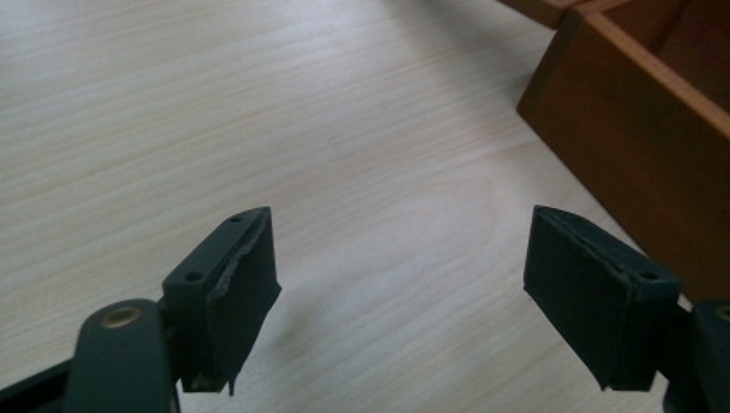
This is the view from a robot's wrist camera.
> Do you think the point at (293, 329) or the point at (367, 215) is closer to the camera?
The point at (293, 329).
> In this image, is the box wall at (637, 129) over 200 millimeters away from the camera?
No.
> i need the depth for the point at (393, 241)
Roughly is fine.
Approx. 140 millimeters.
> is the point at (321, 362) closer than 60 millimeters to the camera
No.
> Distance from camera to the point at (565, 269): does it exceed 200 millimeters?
No.
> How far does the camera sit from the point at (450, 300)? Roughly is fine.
Approx. 130 millimeters.
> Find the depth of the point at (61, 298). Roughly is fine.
Approx. 126 millimeters.
